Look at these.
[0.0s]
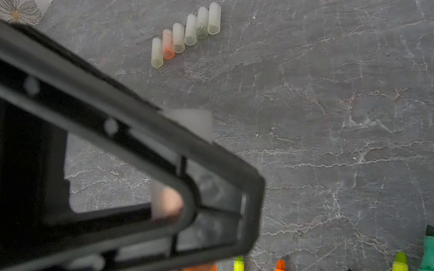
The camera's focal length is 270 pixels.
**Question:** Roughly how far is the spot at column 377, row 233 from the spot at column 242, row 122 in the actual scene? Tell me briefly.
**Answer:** The distance is about 5.5 in.

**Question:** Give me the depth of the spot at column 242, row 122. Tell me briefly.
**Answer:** Maybe 10.7 in.

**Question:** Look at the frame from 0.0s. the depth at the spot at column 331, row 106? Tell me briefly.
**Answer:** Estimated at 9.5 in.

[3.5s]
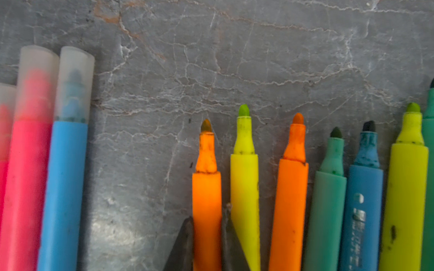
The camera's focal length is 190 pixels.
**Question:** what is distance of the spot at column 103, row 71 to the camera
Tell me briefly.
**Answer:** Looks like 4.0 in.

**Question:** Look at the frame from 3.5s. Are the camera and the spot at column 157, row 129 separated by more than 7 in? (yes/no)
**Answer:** no

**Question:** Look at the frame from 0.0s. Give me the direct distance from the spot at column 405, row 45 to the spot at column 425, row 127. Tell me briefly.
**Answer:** That's roughly 2.9 in.

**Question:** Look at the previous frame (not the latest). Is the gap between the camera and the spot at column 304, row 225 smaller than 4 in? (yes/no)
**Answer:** no

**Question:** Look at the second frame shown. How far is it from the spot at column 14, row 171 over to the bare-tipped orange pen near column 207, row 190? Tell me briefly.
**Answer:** My estimate is 3.6 in.

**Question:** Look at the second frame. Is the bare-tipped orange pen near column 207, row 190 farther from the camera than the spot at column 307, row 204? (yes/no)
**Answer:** no

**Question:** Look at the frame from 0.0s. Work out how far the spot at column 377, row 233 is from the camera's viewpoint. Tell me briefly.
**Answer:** Approximately 7.4 in.

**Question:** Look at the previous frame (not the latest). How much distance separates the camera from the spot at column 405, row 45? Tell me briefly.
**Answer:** It's about 9.5 in away.

